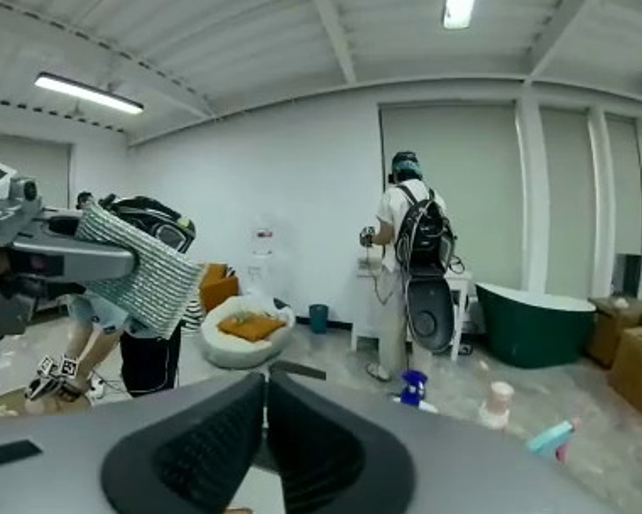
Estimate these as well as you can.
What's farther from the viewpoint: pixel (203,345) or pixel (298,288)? That's pixel (298,288).
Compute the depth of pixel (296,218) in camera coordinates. About 9.6 feet.
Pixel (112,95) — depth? Maybe 5.7 feet.
